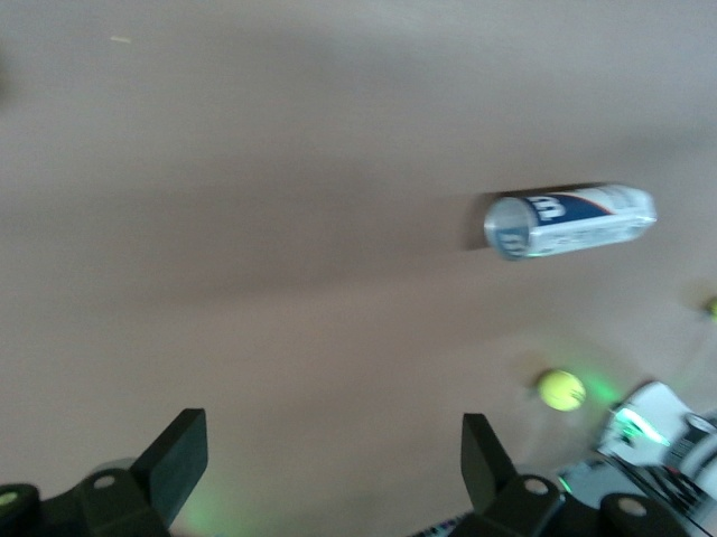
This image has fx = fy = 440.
- the depth at the surface at column 502, row 31, in millimetres?
- 415 millimetres
- Tell me: the surface at column 68, row 318 or the surface at column 464, row 460, which is nearer the camera?
- the surface at column 464, row 460
- Tell me how far into the scene the surface at column 483, row 347 sits, measured from the camera. Answer in millimetres.
- 650 millimetres
